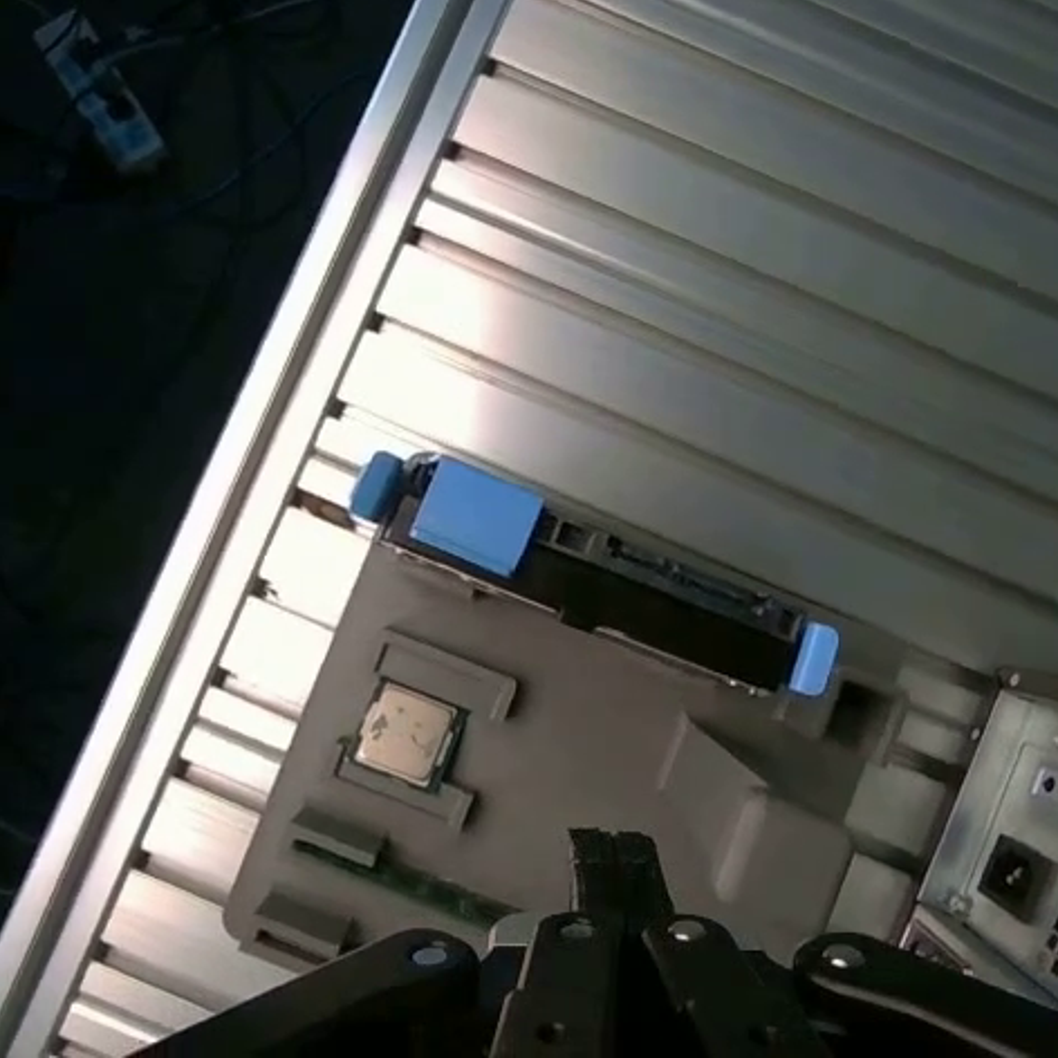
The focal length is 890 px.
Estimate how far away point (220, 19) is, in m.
1.202
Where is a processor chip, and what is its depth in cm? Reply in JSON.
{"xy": [409, 731], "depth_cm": 34.5}
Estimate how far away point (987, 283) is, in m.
0.377
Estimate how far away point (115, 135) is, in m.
1.174
